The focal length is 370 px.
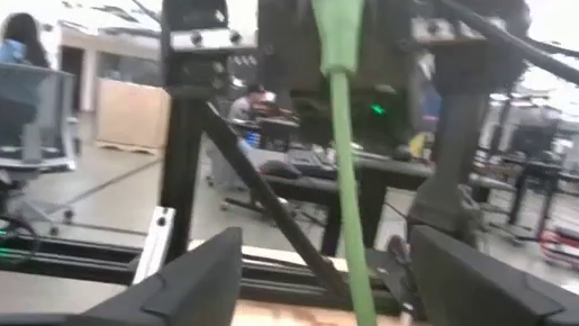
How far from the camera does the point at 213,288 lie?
7.6 cm

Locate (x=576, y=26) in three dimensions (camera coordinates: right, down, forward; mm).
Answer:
(2938, -1398, 3741)

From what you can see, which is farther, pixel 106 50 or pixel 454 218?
pixel 106 50

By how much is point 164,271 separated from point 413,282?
51.2 centimetres

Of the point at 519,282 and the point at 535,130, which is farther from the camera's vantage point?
the point at 535,130

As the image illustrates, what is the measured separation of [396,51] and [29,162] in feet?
8.944

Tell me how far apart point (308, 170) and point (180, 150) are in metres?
0.660

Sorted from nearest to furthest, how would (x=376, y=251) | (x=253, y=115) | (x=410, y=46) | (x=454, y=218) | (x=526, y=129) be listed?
(x=410, y=46) < (x=454, y=218) < (x=376, y=251) < (x=253, y=115) < (x=526, y=129)

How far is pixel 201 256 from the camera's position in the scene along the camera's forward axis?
0.269 feet

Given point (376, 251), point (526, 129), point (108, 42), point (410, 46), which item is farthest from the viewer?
point (108, 42)

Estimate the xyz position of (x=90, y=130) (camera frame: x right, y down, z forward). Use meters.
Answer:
(-2.707, -0.433, 4.990)

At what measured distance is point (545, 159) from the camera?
3.933 meters

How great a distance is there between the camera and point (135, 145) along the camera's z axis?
5103 millimetres

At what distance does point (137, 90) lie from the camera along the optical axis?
4.980m

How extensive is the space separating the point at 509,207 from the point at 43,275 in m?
5.042

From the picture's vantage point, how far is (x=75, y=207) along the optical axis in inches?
112.69

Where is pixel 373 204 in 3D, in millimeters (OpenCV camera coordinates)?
(235, 115, 1012)

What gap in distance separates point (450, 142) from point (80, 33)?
532.6 cm

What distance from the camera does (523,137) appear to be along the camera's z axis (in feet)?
13.170

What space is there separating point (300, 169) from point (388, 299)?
1.983 ft

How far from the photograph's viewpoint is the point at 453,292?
81 millimetres

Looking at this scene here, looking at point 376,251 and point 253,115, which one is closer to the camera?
point 376,251

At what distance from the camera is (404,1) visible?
167mm
